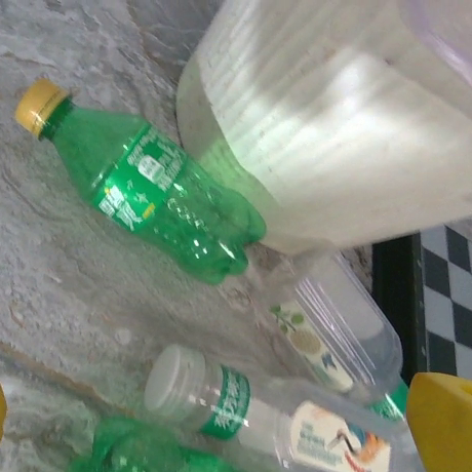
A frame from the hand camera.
To put the yellow cap at (43, 96) at the image centre by turning the camera, should the camera turn left or right?
A. left B. right
A. left
To put a marker next to the yellow cap at (43, 96) on the side farthest from the green bottle at (127, 169), should it go on the left or right of the yellow cap at (43, 96) in the photo?
A. left B. right
A. left
